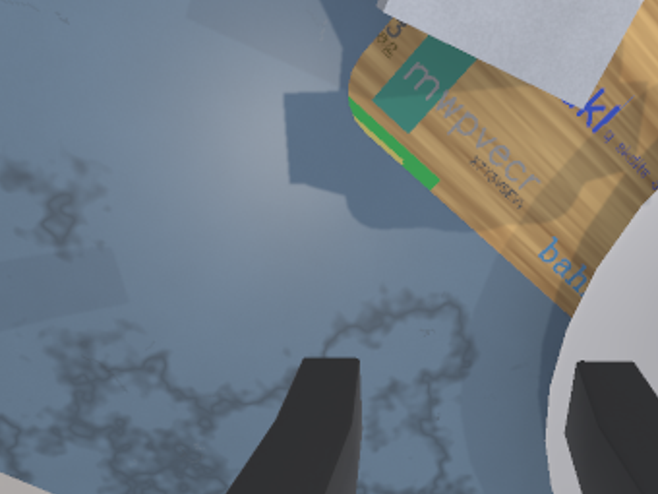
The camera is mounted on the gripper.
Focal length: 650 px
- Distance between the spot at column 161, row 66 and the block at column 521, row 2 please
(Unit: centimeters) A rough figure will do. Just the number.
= 9
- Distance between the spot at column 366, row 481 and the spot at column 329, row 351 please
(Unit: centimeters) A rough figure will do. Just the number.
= 6
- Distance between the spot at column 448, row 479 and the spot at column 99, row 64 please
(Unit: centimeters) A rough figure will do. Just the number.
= 17
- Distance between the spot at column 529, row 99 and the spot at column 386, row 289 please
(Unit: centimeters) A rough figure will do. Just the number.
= 7
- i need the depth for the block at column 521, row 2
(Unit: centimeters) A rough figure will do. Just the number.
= 13
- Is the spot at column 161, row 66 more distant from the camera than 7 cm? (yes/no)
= Yes.
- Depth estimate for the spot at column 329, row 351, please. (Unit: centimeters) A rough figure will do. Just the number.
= 21
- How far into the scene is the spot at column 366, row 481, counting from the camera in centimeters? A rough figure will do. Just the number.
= 23
